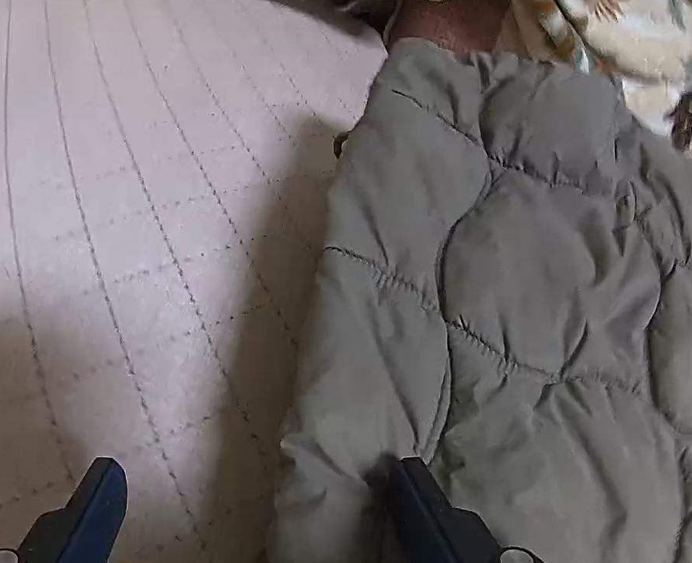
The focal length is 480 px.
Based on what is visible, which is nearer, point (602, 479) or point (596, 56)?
point (602, 479)

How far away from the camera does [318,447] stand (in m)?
0.106

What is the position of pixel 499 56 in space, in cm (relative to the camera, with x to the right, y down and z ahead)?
(8.5, -11.9, 22.5)

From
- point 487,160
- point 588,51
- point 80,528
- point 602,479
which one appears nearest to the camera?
point 80,528

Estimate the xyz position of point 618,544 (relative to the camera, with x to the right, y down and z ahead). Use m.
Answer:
(0.076, 0.064, 0.097)

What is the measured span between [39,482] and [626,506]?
18.2cm

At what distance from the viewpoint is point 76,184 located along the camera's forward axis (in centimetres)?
20.8

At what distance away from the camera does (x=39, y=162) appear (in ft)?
0.686

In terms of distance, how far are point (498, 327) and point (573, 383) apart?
31 mm

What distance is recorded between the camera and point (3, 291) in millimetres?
159

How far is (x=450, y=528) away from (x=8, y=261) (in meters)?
0.195

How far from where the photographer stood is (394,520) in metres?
0.099

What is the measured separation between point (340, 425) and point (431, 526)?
35 mm

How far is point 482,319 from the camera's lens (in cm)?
14.4

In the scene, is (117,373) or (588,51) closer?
(117,373)

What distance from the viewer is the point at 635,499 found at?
0.107m

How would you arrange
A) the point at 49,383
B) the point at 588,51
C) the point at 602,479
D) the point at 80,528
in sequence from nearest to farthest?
the point at 80,528 → the point at 602,479 → the point at 49,383 → the point at 588,51

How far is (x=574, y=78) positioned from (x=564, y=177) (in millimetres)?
68

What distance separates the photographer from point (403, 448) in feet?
0.375

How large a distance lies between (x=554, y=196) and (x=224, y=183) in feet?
0.535

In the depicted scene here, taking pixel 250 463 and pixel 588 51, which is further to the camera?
pixel 588 51

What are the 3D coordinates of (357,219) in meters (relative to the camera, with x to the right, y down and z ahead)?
(0.004, -0.021, 0.157)

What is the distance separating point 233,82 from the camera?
31.4 centimetres
